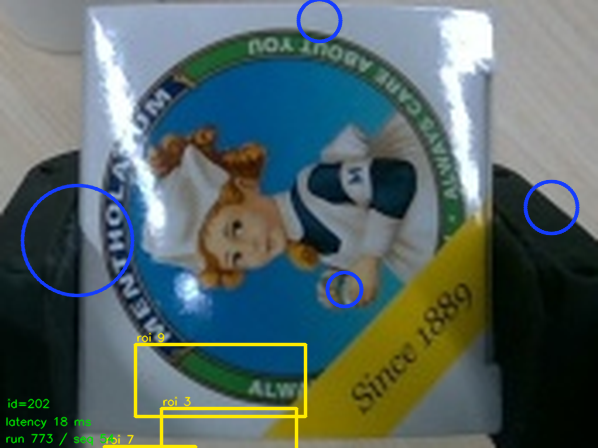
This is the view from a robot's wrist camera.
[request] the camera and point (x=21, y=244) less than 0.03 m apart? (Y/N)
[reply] N
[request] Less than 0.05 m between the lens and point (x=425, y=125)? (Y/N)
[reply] N
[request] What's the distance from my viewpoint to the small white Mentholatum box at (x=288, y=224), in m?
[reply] 0.083 m
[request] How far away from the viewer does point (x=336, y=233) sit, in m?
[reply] 0.084 m
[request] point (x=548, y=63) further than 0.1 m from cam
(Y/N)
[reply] Y
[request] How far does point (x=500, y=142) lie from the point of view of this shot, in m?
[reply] 0.274 m
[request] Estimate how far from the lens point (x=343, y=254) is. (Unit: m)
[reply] 0.084 m
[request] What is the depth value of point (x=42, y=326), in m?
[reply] 0.071 m
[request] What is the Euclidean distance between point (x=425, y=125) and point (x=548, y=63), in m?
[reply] 0.213 m
